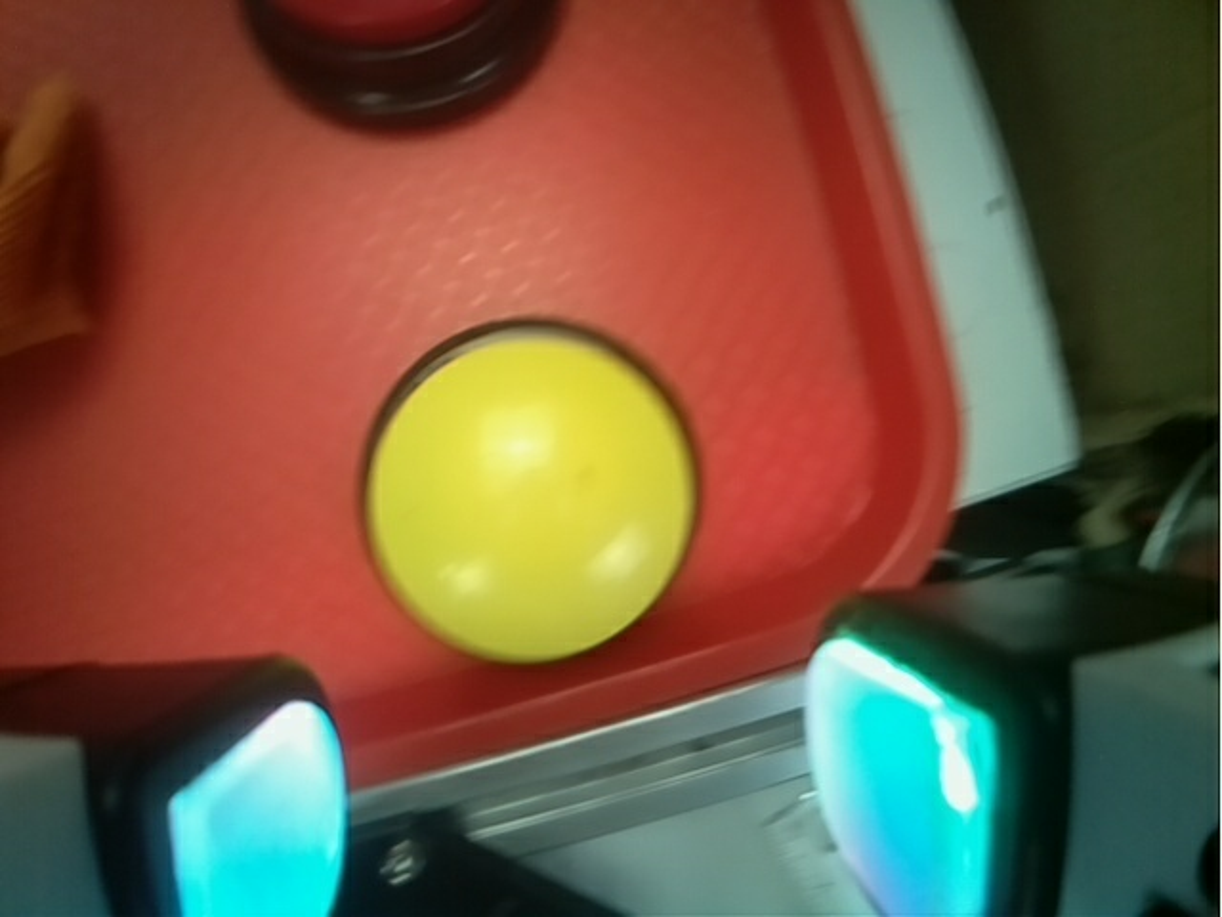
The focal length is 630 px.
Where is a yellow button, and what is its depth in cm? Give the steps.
Pixel: (531, 486)
Edge pixels: (442, 637), (618, 356)
Span in pixels = sqrt((618 - 442)**2 + (637 - 356)**2) = 332 px
Physical span ~ 7.5 cm
Distance = focal length * physical span / span in pixels = 630 * 7.5 / 332 = 14.2 cm
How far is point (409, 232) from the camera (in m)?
0.167
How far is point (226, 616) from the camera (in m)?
0.169
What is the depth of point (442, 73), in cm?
15.4
